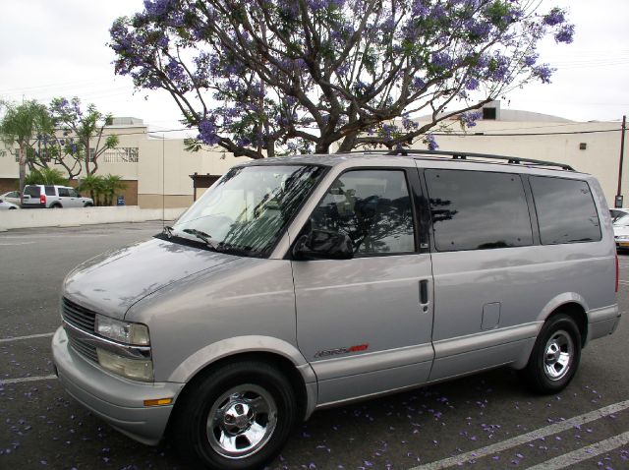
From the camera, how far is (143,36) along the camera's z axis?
10.4 meters

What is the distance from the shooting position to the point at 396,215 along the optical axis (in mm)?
3779

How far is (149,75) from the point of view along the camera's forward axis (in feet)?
35.4

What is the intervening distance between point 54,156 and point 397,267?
44831mm

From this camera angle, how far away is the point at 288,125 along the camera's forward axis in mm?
10578

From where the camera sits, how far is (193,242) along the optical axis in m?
3.69

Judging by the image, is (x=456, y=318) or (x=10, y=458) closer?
(x=10, y=458)

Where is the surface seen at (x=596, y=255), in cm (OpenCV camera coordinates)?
(264, 19, 495)

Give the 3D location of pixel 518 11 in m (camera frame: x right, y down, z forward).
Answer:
(3.81, -4.18, 9.88)

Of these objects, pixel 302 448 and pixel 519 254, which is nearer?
pixel 302 448

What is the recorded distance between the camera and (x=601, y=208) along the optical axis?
5180 mm

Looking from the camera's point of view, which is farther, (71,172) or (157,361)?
(71,172)

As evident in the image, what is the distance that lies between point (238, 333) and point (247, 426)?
61 cm

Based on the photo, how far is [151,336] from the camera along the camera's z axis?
286 cm

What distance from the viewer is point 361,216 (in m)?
3.64

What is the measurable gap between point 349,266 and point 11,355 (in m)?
3.91

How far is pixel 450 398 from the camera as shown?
15.0 feet

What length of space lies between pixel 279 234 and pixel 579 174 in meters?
3.39

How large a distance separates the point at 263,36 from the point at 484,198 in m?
6.80

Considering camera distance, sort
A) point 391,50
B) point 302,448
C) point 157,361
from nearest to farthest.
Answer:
1. point 157,361
2. point 302,448
3. point 391,50

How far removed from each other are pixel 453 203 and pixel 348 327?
135 centimetres

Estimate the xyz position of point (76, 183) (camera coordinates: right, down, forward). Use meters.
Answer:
(-21.04, -4.56, 46.66)

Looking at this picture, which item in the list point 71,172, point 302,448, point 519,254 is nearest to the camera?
point 302,448
